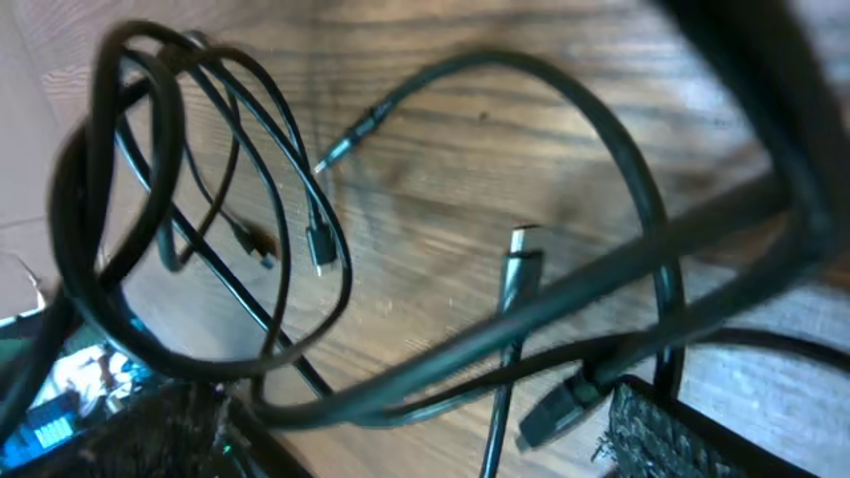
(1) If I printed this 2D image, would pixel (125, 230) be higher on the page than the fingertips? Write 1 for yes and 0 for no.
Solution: 1
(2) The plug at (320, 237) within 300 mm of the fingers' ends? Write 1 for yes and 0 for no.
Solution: 1
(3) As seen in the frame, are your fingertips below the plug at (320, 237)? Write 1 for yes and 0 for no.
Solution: 1
